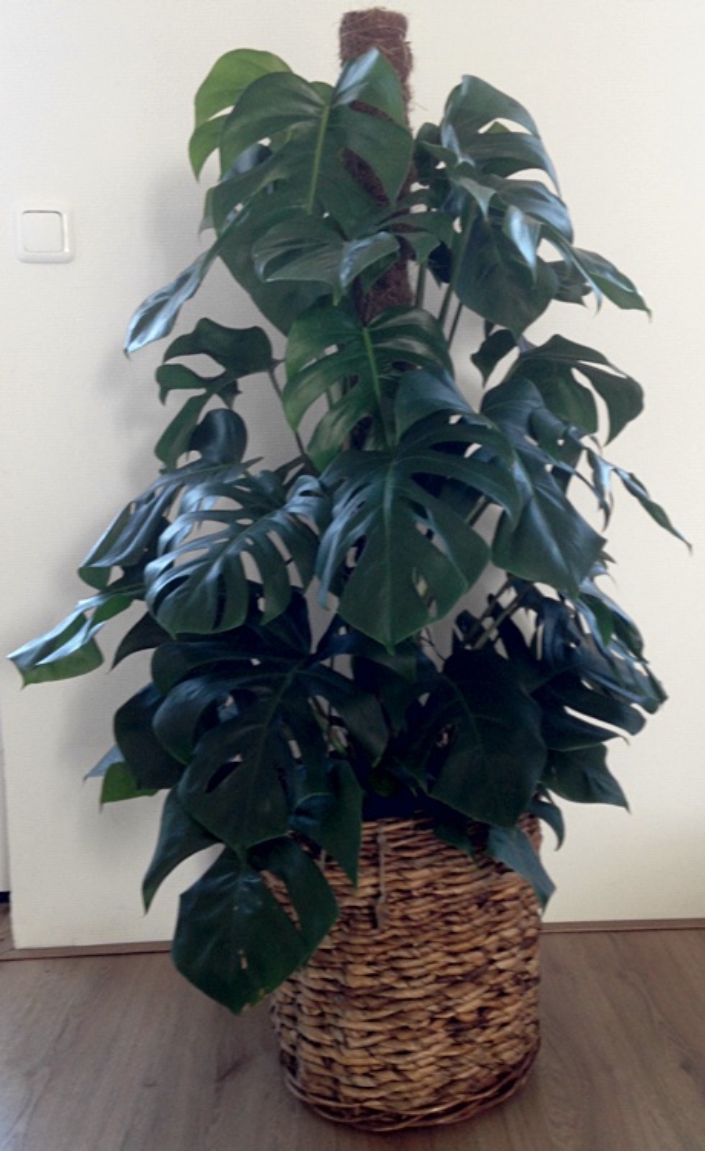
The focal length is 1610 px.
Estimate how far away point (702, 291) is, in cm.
251.7
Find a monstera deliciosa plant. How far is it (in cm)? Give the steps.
Location: (365, 517)
Edge pixels: (265, 992), (388, 65)
Size in the image = √((388 − 265)² + (992 − 65)²) = 935 px
Physical size ≈ 114.7 cm
Distance = focal length × physical size ÷ size in the image = 1610 × 114.7 ÷ 935 = 197.5 cm
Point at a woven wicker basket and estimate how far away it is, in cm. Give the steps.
Location: (414, 986)
Edge pixels: (362, 1127), (527, 823)
Size in the image = √((527 − 362)² + (1127 − 823)²) = 346 px
Physical size ≈ 44.5 cm
Distance = focal length × physical size ÷ size in the image = 1610 × 44.5 ÷ 346 = 207.1 cm
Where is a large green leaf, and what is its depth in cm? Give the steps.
Location: (544, 503)
Edge pixels: (506, 380), (561, 590)
Size in the image = √((561 − 506)² + (590 − 380)²) = 217 px
Physical size ≈ 24.6 cm
Distance = focal length × physical size ÷ size in the image = 1610 × 24.6 ÷ 217 = 182.5 cm
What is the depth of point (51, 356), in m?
2.520
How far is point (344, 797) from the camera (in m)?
1.900
